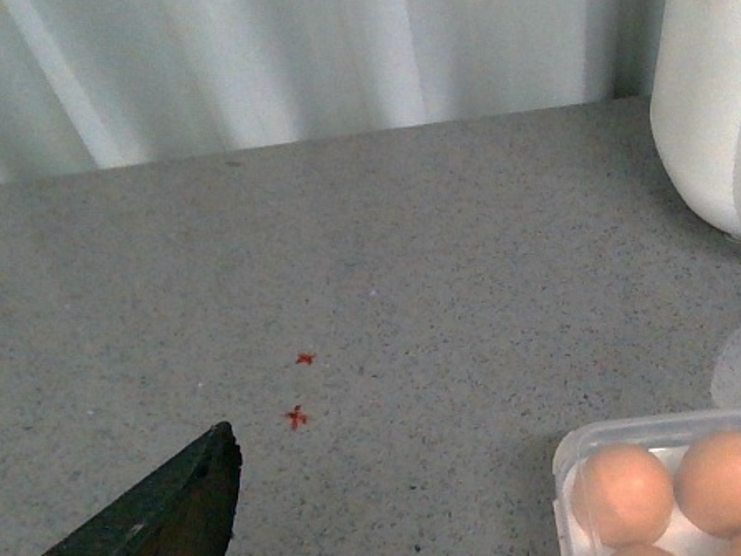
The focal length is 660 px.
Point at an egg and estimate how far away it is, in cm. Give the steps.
Location: (624, 488)
Opposite edges: (622, 444), (622, 545)
Span in pixels = 545 - 444 = 101 px
True span: about 4.0 cm
Depth = focal length * true span / span in pixels = 660 * 4.0 / 101 = 26.1 cm
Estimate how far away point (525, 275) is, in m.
0.459
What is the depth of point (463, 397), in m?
0.383
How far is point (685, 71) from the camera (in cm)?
41.4
